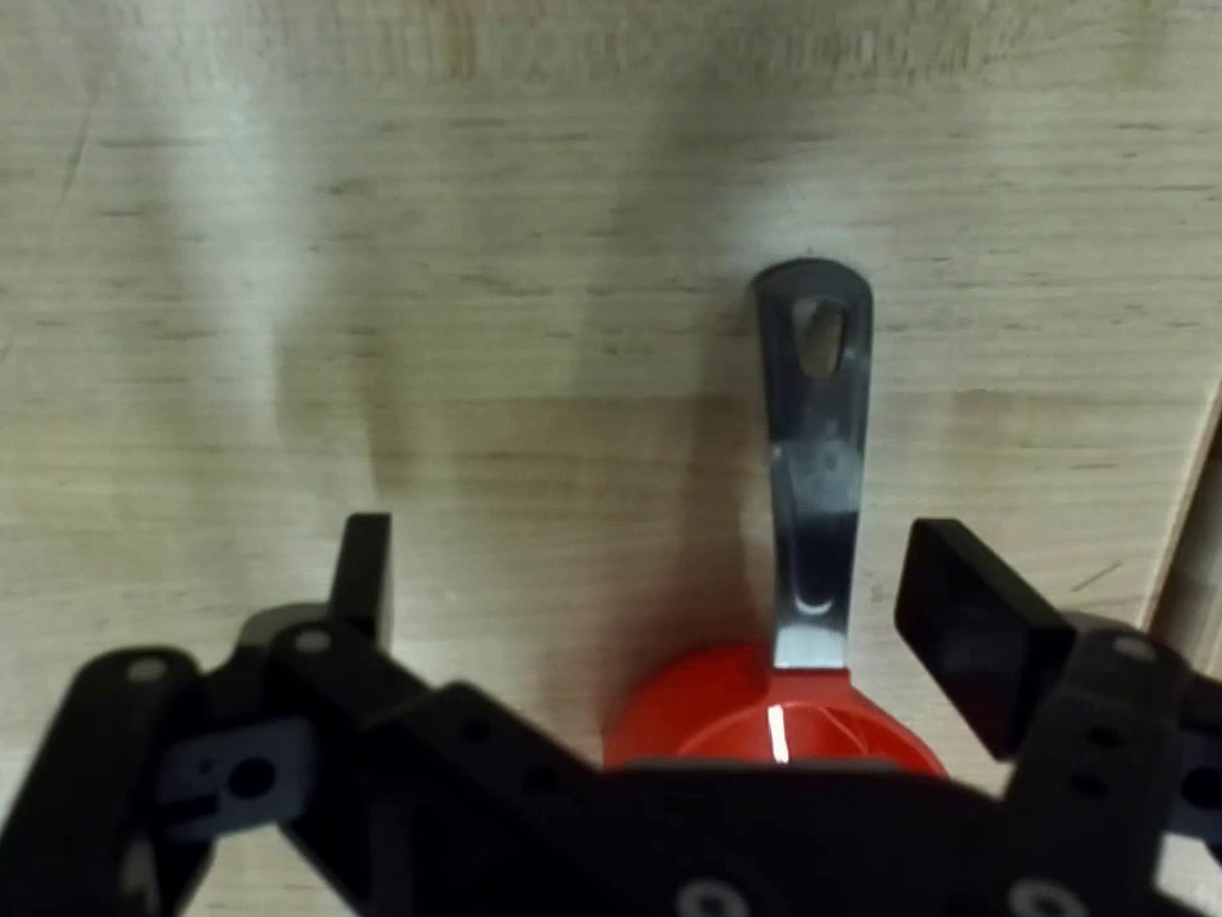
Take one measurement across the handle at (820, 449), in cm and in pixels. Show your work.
Actual size ~ 7.1 cm
Opposite edges: (810, 258), (832, 668)
Size in pixels = sqrt((832 - 810)**2 + (668 - 258)**2) = 411 px
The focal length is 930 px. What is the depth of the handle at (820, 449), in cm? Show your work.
Depth = focal length * actual size / size in pixels = 930 * 7.1 / 411 = 16.1 cm
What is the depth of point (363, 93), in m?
0.152
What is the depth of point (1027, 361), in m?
0.172
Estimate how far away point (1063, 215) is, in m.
0.162
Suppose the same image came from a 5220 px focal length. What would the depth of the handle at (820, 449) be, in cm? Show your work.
Depth = focal length * actual size / size in pixels = 5220 * 7.1 / 411 = 90.2 cm
